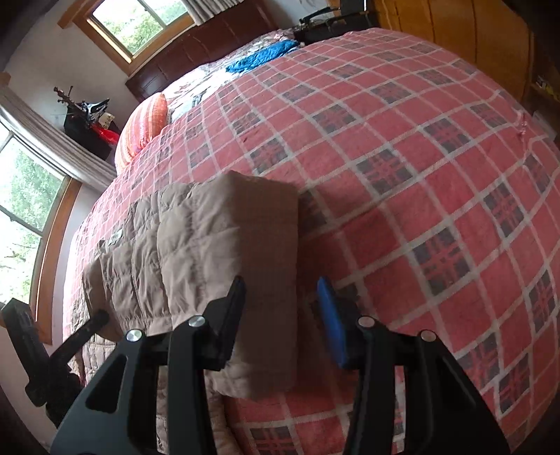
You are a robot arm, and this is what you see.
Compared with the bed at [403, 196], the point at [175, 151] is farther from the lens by 19.7 cm.
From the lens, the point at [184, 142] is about 34.6 cm away.
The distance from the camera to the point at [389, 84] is 20.1 cm.
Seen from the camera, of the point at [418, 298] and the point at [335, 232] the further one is the point at [335, 232].
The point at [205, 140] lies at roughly 31.0 cm from the camera.
